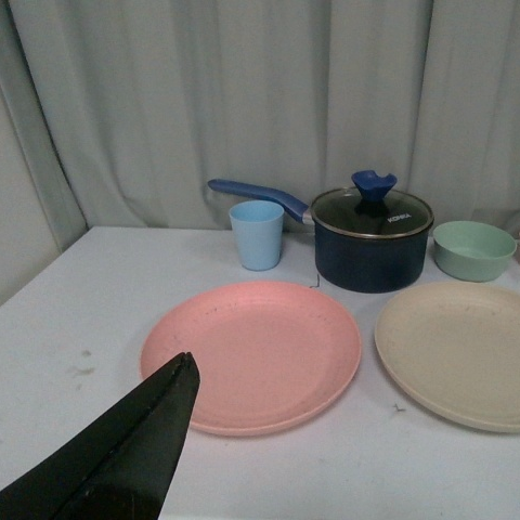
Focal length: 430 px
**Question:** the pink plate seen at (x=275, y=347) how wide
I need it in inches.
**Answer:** Approx. 8.6 in.

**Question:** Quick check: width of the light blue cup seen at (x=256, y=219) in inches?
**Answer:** Approx. 2.5 in.

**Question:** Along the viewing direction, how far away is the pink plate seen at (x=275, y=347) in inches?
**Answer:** Approx. 19.0 in.

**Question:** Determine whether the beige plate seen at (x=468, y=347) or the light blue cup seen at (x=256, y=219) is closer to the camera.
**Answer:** The beige plate.

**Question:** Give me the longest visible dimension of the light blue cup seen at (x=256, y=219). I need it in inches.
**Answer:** Approx. 4.0 in.

